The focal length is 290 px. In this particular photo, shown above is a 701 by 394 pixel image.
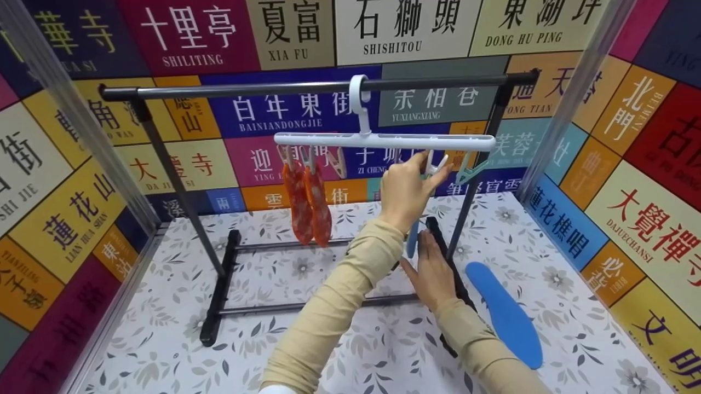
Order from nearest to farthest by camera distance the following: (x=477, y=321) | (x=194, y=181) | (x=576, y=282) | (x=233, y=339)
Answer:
(x=477, y=321)
(x=233, y=339)
(x=576, y=282)
(x=194, y=181)

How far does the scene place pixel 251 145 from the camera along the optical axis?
807 millimetres

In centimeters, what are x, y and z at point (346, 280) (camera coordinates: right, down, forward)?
(0.4, 10.5, 38.3)

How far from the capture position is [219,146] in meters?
0.805

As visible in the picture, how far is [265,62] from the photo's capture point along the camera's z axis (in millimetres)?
645

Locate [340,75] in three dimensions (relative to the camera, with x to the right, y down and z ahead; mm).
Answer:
(-7, -293, 671)

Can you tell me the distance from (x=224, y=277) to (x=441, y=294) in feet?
1.690

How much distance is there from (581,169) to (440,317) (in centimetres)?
61.1

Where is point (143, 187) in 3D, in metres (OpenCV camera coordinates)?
(-0.601, -0.042, 0.866)

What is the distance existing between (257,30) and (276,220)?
1.708 ft

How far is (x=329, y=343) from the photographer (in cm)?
36.4

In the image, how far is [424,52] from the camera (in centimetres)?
66.1

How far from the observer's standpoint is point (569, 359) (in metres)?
0.581

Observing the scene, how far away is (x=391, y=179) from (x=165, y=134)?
65.0cm

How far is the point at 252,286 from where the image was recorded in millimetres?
731

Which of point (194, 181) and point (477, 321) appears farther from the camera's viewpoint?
point (194, 181)

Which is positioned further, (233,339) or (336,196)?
(336,196)

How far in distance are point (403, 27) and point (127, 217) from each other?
2.997 ft

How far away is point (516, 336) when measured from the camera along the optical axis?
61.3 centimetres

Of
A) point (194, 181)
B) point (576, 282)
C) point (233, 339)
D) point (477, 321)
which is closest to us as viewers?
point (477, 321)

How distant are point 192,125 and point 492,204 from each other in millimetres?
920

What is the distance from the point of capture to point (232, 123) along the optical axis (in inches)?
29.69
